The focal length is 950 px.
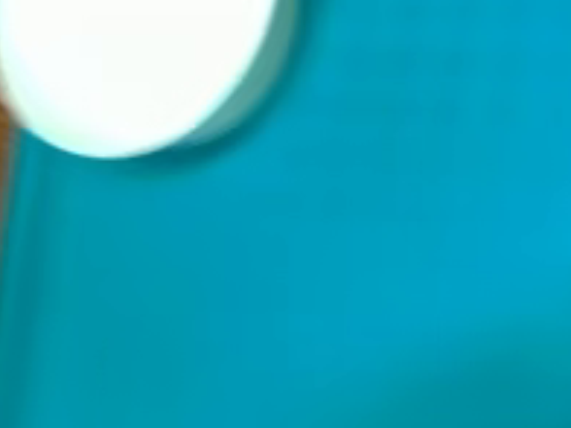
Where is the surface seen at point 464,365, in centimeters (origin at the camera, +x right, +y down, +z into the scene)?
(5.7, 4.9, 30.9)

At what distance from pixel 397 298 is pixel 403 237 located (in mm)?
20

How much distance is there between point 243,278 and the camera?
0.344 meters

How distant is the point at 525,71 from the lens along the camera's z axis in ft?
1.019

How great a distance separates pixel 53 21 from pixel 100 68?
0.028m

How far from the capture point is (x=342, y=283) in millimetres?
328

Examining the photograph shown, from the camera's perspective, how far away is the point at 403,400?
0.316 metres

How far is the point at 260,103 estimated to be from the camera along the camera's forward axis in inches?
13.71

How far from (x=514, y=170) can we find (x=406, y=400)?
0.269ft

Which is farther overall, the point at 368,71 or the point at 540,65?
the point at 368,71

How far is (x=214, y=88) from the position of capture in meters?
0.315

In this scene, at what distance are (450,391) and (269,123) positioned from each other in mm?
113

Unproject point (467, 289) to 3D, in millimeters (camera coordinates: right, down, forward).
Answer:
(58, 25, 311)

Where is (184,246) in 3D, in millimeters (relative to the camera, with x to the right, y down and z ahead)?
(-38, 12, 355)

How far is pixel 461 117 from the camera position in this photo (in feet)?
1.041

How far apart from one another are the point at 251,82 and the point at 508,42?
8.3 centimetres

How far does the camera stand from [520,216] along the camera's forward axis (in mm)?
307

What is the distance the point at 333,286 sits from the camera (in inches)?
12.98
